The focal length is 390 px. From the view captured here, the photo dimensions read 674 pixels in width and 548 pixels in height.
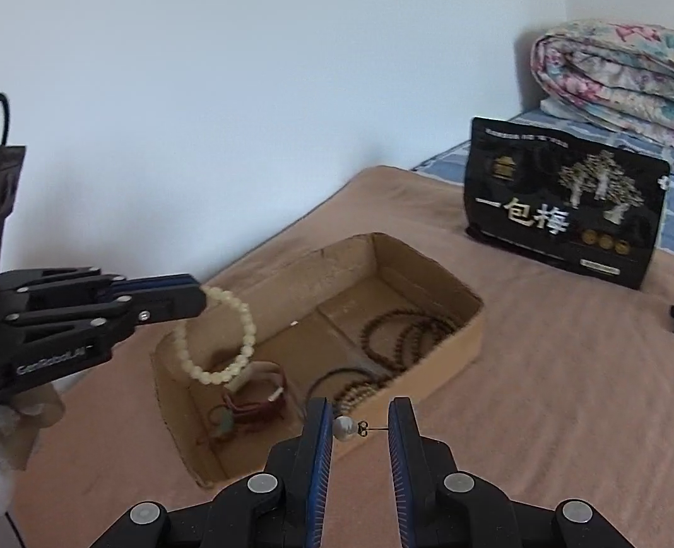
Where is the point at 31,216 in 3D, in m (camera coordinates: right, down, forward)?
(-0.337, -0.071, 0.329)

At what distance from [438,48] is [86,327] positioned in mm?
768

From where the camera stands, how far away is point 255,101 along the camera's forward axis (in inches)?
18.69

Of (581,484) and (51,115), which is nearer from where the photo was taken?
(581,484)

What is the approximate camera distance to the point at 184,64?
0.391 metres

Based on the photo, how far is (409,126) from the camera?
2.263 feet

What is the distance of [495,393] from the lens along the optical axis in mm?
289

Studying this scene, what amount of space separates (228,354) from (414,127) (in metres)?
0.550

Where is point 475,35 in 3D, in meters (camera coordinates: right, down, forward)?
(0.301, -0.551, 0.722)

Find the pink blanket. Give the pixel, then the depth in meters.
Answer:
[589, 426], 0.239 meters

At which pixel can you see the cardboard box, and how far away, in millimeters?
[419,274], 365 millimeters

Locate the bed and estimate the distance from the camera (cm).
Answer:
(589, 458), 21.9 cm

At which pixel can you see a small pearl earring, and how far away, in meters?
(346,427), 0.119 meters

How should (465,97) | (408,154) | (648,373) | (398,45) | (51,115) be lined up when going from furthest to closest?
(465,97) > (408,154) > (398,45) > (51,115) > (648,373)

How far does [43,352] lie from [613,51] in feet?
3.665

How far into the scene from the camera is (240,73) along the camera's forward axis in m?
0.444

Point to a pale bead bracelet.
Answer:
[217, 334]

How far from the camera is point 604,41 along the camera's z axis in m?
0.650

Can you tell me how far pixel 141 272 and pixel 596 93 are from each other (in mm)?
1062

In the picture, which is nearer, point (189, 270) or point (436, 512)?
point (436, 512)

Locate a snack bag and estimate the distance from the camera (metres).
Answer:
(567, 211), 0.364 metres

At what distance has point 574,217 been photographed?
0.359 meters

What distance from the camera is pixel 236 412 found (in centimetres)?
29.5
